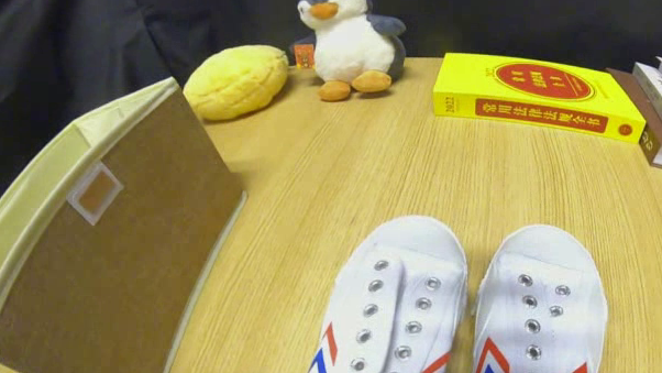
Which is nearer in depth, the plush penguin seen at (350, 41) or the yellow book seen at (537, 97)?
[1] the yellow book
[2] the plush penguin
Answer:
1
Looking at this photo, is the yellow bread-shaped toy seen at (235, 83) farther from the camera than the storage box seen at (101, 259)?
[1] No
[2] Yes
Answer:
2
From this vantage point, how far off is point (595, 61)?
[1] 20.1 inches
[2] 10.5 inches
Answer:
1
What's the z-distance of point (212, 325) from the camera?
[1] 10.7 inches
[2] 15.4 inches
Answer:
1
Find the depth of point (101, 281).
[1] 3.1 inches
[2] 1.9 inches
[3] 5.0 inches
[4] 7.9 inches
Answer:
4
